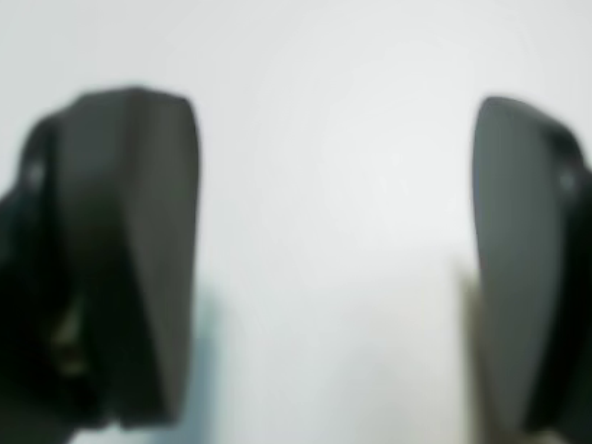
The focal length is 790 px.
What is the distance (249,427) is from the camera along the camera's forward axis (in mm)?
127

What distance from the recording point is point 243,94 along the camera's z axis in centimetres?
14.9

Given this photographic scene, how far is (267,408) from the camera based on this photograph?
127mm

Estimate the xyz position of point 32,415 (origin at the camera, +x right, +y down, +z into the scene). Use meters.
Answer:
(-0.028, 0.021, 0.086)

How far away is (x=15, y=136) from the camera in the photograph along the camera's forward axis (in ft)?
0.502

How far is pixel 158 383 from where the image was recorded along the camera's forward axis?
0.289 feet

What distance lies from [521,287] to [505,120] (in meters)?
0.021

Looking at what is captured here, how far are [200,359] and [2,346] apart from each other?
0.055 m

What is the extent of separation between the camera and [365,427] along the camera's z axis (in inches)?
4.89

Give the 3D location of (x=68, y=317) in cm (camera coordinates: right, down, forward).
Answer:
(-2.3, 1.0, 8.4)

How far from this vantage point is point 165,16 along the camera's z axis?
15.8 centimetres

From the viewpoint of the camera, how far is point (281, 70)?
150mm

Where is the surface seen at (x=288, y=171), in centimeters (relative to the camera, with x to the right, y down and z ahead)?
(-0.1, -0.9, 14.2)

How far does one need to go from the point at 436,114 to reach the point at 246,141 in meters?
0.035

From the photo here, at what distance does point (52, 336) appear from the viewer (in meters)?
0.084

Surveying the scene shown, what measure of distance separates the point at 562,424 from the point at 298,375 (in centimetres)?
4.9

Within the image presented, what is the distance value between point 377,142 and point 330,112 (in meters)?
0.011
